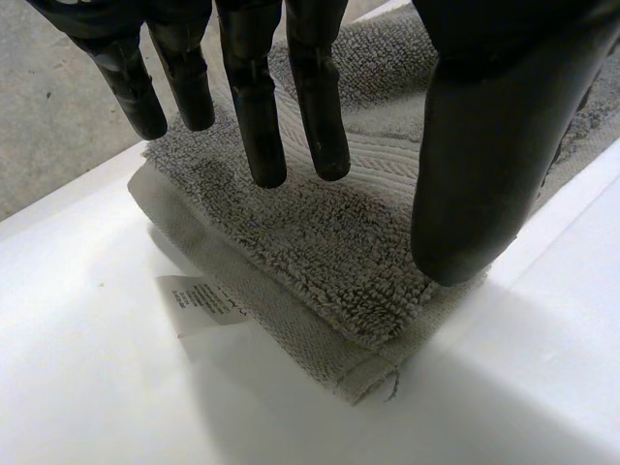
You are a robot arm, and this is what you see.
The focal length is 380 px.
1. Which one is more in the foreground, pixel (118,140) or pixel (63,338)?
A. pixel (63,338) B. pixel (118,140)
A
2. Tell me how far into the scene pixel (562,376) sits, measured from the camera.
A. 8.0 centimeters B. 15.3 centimeters C. 4.2 centimeters D. 29.2 centimeters
A
3. How far is pixel (353,394) from me, looking through this camera?
A. 2.1 centimeters B. 1.0 centimeters C. 4.4 centimeters D. 9.4 centimeters
D
